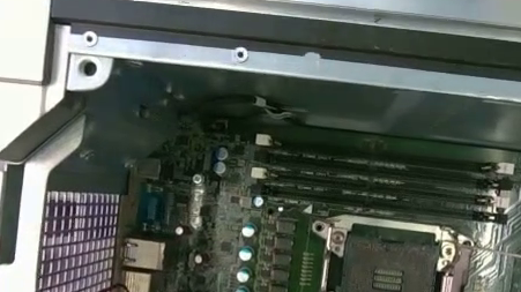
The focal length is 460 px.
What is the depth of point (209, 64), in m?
0.148
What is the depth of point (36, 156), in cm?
16.5
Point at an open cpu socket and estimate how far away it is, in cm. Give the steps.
Position in the image: (392, 275)
Edge pixels: (324, 268), (465, 283)
Apparent size = sqrt((465 - 324)^2 + (283 - 268)^2) = 142 px
Real size: about 8.9 cm
Depth = focal length * real size / apparent size = 460 * 8.9 / 142 = 28.8 cm
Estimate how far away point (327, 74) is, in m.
0.146
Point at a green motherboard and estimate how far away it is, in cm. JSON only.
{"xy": [221, 275], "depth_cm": 30.1}
